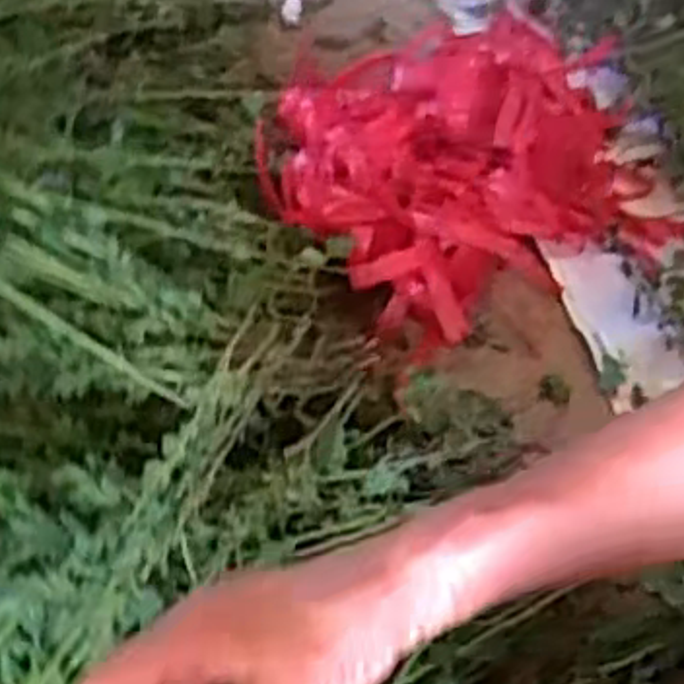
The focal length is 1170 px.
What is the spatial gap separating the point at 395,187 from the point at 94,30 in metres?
0.485

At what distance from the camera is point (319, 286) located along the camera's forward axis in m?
1.170

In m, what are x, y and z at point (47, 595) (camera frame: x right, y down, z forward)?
(-0.203, 0.175, 0.789)

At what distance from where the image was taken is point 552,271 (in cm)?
129.1

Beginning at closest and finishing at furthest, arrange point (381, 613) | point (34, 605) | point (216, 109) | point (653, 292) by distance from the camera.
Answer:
point (381, 613), point (34, 605), point (653, 292), point (216, 109)

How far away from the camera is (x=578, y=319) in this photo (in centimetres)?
123.1

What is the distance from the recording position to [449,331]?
1.260 metres

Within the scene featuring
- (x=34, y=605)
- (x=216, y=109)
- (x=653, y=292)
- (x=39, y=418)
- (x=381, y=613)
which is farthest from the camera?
(x=216, y=109)

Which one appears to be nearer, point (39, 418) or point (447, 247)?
point (39, 418)

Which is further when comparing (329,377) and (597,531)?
(329,377)

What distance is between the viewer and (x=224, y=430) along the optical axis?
863 millimetres

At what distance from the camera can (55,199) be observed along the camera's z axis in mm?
1018

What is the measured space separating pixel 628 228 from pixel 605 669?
0.600 metres

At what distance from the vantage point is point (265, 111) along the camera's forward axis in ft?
4.692

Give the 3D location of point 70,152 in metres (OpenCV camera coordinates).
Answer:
(-0.252, -0.174, 1.111)

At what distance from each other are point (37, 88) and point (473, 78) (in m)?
0.506

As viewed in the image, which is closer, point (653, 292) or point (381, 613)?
point (381, 613)

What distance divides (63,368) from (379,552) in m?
0.546

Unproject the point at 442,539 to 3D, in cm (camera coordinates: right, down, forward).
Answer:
(3.8, 7.5, 43.7)

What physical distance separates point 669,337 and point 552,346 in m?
0.117

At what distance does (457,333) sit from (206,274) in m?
0.296

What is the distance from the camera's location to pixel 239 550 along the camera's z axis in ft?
2.766

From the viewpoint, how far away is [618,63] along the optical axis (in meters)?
1.488
